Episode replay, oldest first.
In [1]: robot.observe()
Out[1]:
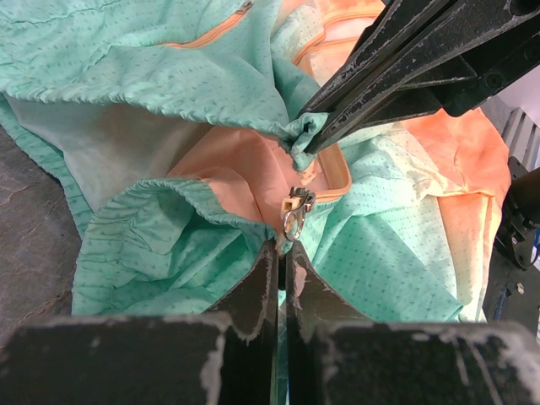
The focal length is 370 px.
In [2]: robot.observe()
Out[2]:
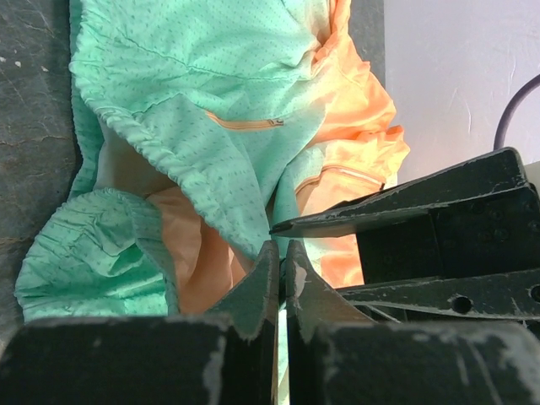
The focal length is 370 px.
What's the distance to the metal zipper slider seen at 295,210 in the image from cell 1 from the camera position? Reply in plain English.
From the look of it, the metal zipper slider seen at 295,210 in the image from cell 1 is 13.3 cm from the camera.

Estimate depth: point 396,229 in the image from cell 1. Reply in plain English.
In camera coordinates, point 396,229 in the image from cell 1 has a depth of 31.7 cm.

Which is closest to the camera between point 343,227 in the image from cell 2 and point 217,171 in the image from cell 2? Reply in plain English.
Looking at point 343,227 in the image from cell 2 and point 217,171 in the image from cell 2, what sits nearer the lens is point 343,227 in the image from cell 2.

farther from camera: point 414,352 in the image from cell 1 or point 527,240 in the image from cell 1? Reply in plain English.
Of point 414,352 in the image from cell 1 and point 527,240 in the image from cell 1, the more remote from the camera is point 527,240 in the image from cell 1.

